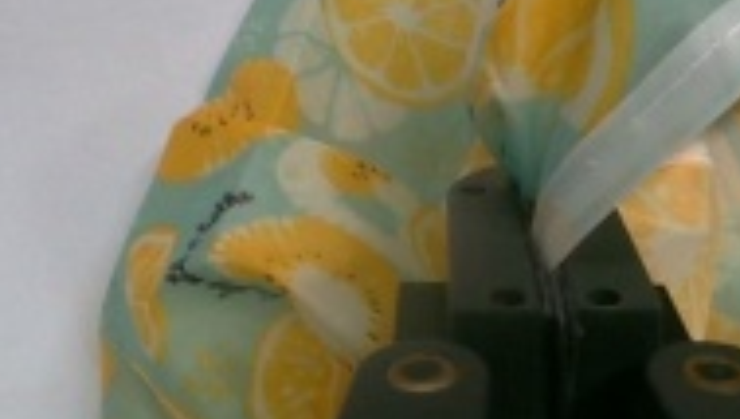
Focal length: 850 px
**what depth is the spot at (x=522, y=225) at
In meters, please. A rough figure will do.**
Around 0.11 m.

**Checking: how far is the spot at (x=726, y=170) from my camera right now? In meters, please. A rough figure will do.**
I'd say 0.12 m.

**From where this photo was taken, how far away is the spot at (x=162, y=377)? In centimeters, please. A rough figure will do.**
Close to 18 cm.

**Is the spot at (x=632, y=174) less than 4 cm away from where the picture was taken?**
No.

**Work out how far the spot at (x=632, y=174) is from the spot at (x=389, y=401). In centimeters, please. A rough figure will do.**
The distance is about 4 cm.

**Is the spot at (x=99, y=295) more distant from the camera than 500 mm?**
No.

